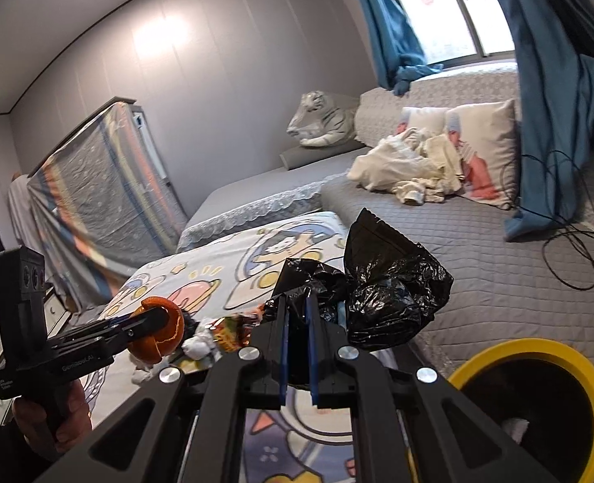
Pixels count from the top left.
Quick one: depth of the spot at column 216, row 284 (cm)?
54 centimetres

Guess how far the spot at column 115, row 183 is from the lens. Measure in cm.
171 centimetres

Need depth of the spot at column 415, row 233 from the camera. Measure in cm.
69 centimetres

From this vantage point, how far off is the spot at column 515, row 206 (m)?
0.60 metres

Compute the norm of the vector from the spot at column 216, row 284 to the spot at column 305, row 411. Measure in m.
0.37 metres

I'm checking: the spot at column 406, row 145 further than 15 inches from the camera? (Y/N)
Y

